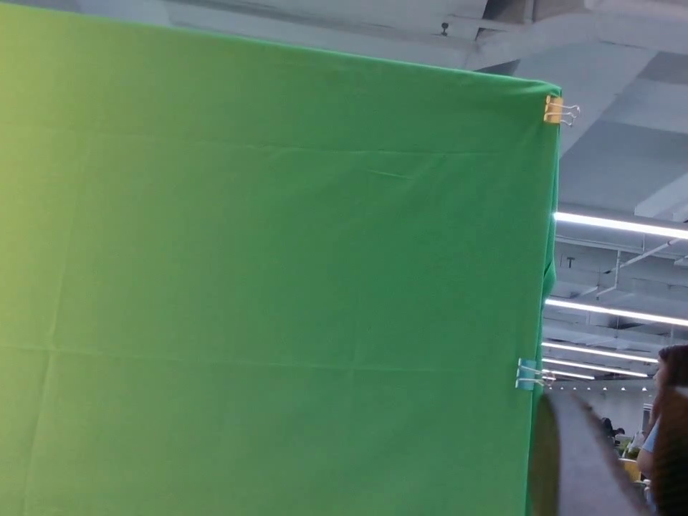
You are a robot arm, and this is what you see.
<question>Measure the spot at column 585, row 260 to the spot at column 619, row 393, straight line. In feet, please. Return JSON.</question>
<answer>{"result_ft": 2}</answer>
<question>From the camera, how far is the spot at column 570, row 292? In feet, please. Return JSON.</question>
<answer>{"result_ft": 10}</answer>
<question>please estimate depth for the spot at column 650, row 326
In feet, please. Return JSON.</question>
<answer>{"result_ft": 10}</answer>
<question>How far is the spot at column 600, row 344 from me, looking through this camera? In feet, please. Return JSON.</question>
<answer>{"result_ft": 10}</answer>
